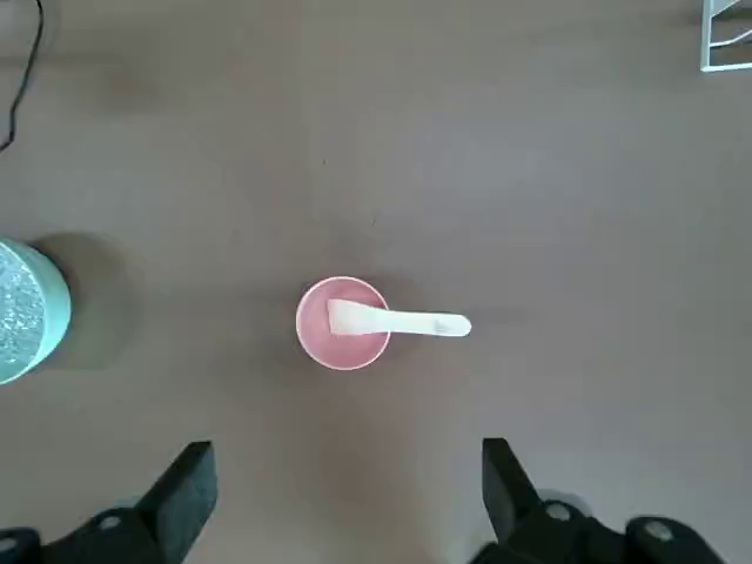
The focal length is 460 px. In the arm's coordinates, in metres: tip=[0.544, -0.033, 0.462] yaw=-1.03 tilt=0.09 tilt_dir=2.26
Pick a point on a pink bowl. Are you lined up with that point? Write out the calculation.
Pink bowl: at (315, 324)
Going straight down, the gripper lands at: (404, 280)
Gap right in the image ≈ -0.116 m
Gap up in the image ≈ -0.055 m
Image right, in the arm's axes = (cos(yaw), sin(yaw)) = (cos(-1.03), sin(-1.03)) = (0.515, -0.857)
Image up, in the arm's axes = (-sin(yaw), cos(yaw)) = (0.857, 0.515)
Move = gap right * image right + gap up * image up = -0.116 * (0.515, -0.857) + (-0.055) * (0.857, 0.515) = (-0.107, 0.071) m
New position = tip + move = (0.544, -0.033) + (-0.107, 0.071) = (0.437, 0.038) m
Distance to move = sqrt((-0.107)^2 + 0.071^2) = 0.128 m
Lined up (within 0.02 m)? 0.128 >= 0.02, so no
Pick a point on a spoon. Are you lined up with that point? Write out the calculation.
Spoon: at (400, 320)
Going straight down, the gripper lands at: (404, 280)
Gap right in the image ≈ -0.003 m
Gap up in the image ≈ -0.040 m
Image right, in the arm's axes = (cos(yaw), sin(yaw)) = (cos(-1.03), sin(-1.03)) = (0.515, -0.857)
Image up, in the arm's axes = (-sin(yaw), cos(yaw)) = (0.857, 0.515)
Move = gap right * image right + gap up * image up = -0.003 * (0.515, -0.857) + (-0.040) * (0.857, 0.515) = (-0.036, -0.018) m
New position = tip + move = (0.544, -0.033) + (-0.036, -0.018) = (0.508, -0.051) m
Distance to move = sqrt((-0.036)^2 + (-0.018)^2) = 0.040 m
Lined up (within 0.02 m)? 0.040 >= 0.02, so no
